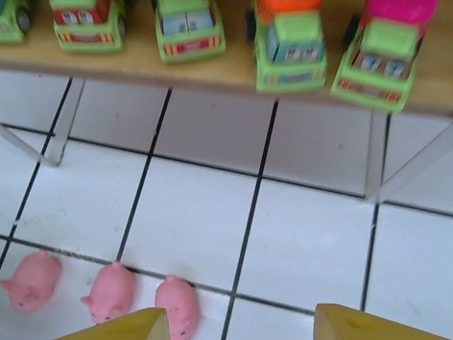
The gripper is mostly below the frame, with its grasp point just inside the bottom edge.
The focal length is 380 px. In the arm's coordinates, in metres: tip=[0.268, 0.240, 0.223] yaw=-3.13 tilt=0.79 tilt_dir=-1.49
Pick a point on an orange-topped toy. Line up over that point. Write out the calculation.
Orange-topped toy: pixel (284, 23)
Where the gripper would land: (260, 318)
Gap right in the image ≈ 0.018 m
Gap up in the image ≈ 0.107 m
Image right, in the arm's axes = (cos(yaw), sin(yaw)) = (cos(-3.13), sin(-3.13)) = (-1.000, -0.012)
Image up, in the arm's axes = (-sin(yaw), cos(yaw)) = (0.012, -1.000)
Move = gap right × image right + gap up × image up = 0.018 × (-1.000, -0.012) + 0.107 × (0.012, -1.000) = (-0.017, -0.107) m
New position = tip + move = (0.268, 0.240) + (-0.017, -0.107) = (0.251, 0.133) m
Distance to move = √((-0.017)² + (-0.107)²) = 0.108 m
Lined up already (within 0.02 m)? 0.108 ≥ 0.02, so no
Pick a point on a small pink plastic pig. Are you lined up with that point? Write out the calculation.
Small pink plastic pig: pixel (31, 285)
Where the gripper would land: (260, 318)
Gap right in the image ≈ -0.174 m
Gap up in the image ≈ 0.027 m
Image right, in the arm's axes = (cos(yaw), sin(yaw)) = (cos(-3.13), sin(-3.13)) = (-1.000, -0.012)
Image up, in the arm's axes = (-sin(yaw), cos(yaw)) = (0.012, -1.000)
Move = gap right × image right + gap up × image up = -0.174 × (-1.000, -0.012) + 0.027 × (0.012, -1.000) = (0.174, -0.025) m
New position = tip + move = (0.268, 0.240) + (0.174, -0.025) = (0.442, 0.215) m
Distance to move = √(0.174² + (-0.025)²) = 0.176 m
Lined up (within 0.02 m)? 0.176 ≥ 0.02, so no
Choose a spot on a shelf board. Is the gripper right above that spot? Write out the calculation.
Shelf board: pixel (450, 60)
Where the gripper would land: (260, 318)
Gap right in the image ≈ 0.090 m
Gap up in the image ≈ 0.105 m
Image right, in the arm's axes = (cos(yaw), sin(yaw)) = (cos(-3.13), sin(-3.13)) = (-1.000, -0.012)
Image up, in the arm's axes = (-sin(yaw), cos(yaw)) = (0.012, -1.000)
Move = gap right × image right + gap up × image up = 0.090 × (-1.000, -0.012) + 0.105 × (0.012, -1.000) = (-0.089, -0.106) m
New position = tip + move = (0.268, 0.240) + (-0.089, -0.106) = (0.179, 0.134) m
Distance to move = √((-0.089)² + (-0.106)²) = 0.138 m
Lined up (within 0.02 m)? 0.138 ≥ 0.02, so no
